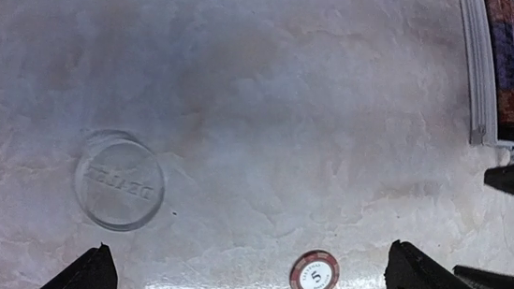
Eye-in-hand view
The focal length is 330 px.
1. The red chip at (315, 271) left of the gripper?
No.
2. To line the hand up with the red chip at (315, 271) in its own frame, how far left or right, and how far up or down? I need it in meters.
0.05 meters to the right and 0.12 meters down.
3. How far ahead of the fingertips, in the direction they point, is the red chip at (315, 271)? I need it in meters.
0.08 meters.
